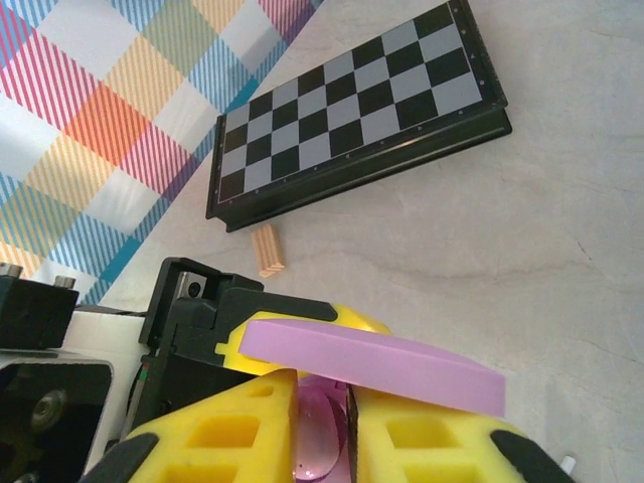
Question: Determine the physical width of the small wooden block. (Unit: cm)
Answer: Approximately 3.3 centimeters.

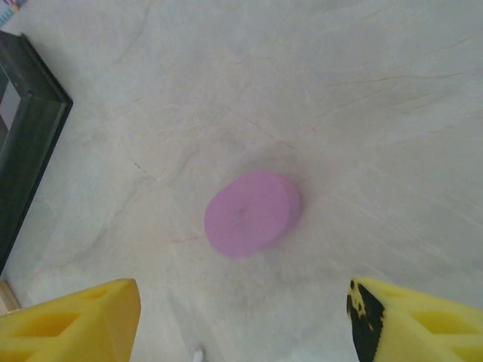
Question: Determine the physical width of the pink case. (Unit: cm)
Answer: Approximately 4.1 centimeters.

